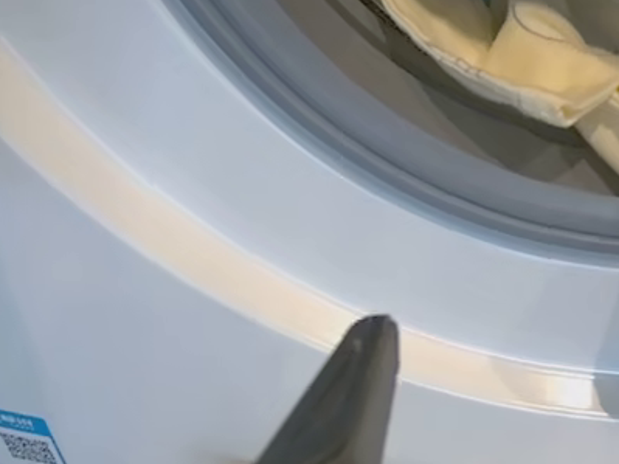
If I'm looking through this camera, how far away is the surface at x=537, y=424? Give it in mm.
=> Maybe 324 mm.
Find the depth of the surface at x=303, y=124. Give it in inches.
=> Somewhere near 10.6 in.
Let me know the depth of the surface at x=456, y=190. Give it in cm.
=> Roughly 27.2 cm from the viewpoint.
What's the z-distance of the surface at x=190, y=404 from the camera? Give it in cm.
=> I'd estimate 38.8 cm.
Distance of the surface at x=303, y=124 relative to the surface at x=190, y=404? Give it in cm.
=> approx 17.4 cm
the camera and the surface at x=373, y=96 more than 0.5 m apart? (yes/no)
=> No
